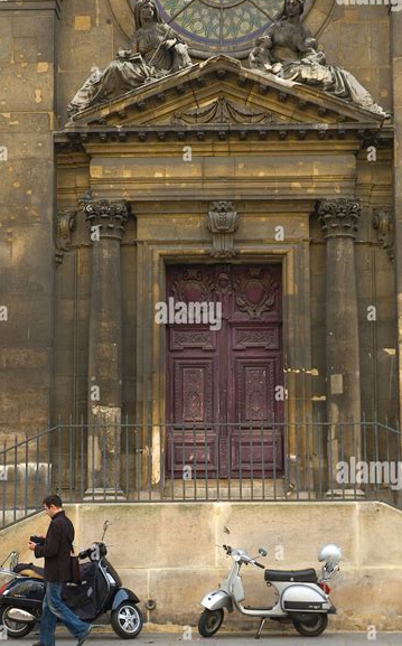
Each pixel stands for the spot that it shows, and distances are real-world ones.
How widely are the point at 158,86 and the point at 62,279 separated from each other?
3124 mm

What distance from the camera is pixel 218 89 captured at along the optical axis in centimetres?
1660

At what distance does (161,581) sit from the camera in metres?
13.6

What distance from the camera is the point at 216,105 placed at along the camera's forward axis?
1665 centimetres

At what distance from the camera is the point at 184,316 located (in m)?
16.9

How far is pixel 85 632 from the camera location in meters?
12.0

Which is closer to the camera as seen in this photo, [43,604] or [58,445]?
[43,604]

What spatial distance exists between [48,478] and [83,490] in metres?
0.56

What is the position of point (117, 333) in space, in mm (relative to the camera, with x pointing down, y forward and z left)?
(144, 16284, 1199)

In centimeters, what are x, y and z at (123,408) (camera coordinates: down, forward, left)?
(123, 1642, 111)

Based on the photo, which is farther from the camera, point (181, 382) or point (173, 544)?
point (181, 382)

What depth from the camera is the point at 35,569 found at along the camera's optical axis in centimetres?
1320

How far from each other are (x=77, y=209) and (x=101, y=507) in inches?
199

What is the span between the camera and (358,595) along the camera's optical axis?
44.4 feet

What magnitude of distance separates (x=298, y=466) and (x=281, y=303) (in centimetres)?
289

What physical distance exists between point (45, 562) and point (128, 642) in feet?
4.71

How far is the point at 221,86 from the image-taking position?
16.6 meters

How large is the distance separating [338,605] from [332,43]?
846cm

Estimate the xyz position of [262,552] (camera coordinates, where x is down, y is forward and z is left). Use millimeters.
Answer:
(2642, 13098, -709)

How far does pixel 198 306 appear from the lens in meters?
17.0
